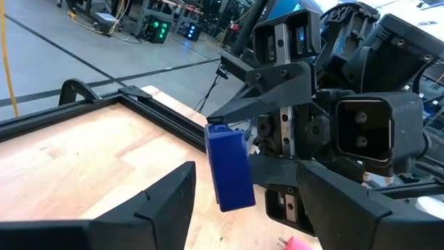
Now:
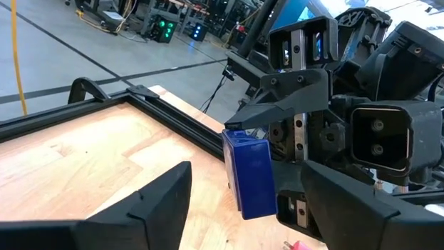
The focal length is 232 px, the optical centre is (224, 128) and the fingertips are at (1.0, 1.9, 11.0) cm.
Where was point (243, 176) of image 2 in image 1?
[219, 167]
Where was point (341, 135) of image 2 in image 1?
[326, 128]
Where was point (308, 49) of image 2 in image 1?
[292, 43]
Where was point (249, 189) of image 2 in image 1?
[226, 181]
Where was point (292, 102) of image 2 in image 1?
[275, 96]
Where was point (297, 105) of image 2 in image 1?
[281, 99]
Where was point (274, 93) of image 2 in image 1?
[258, 88]
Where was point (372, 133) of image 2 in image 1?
[356, 126]
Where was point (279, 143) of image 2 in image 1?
[267, 138]
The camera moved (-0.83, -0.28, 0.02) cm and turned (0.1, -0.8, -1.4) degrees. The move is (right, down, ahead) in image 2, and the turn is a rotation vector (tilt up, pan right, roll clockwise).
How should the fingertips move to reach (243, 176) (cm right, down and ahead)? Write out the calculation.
Same point in image 1: (219, 167)
Lens distortion: small
With the camera's turn undone = (219, 167) rotated by (-0.1, 0.8, 1.4) degrees = (221, 167)
Disparity in x = 221 - 243 = -22 px
Pixels from centre = 221 - 224 = -3 px
Depth = (focal length × move right - pixels from centre × move ahead) / disparity = (232 × (-0.83) - (-3) × 0.02) / (-22) = (-192.56 - (-0.06)) / (-22) = -192.5 / (-22) = 8.8 cm
Right of the camera = (x - centre x) × depth / focal length = (243 - 224) × 8.8 / 232 = 0.7 cm
Down from the camera = (y - centre y) × depth / focal length = (176 - 128) × 8.8 / 232 = 1.8 cm
Offset = (right, down, depth) - fingertips = (0.7, 1.8, 8.8) - (1.0, 1.9, 11.0) = (-0.3, -0.1, -2.2) cm
Between the fingers? yes
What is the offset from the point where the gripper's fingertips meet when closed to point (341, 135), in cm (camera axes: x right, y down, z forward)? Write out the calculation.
Same point in image 1: (326, 128)
Lens distortion: small, but there's too little parallax to triangulate reliably
Estimated depth ≈ 17.5 cm
Right of the camera = (x - centre x) × depth / focal length = (341 - 224) × 17.5 / 232 = 8.8 cm
Down from the camera = (y - centre y) × depth / focal length = (135 - 128) × 17.5 / 232 = 0.5 cm
Offset = (right, down, depth) - fingertips = (8.8, 0.5, 17.5) - (1.0, 1.9, 11.0) = (7.8, -1.4, 6.5) cm
Between the fingers? no
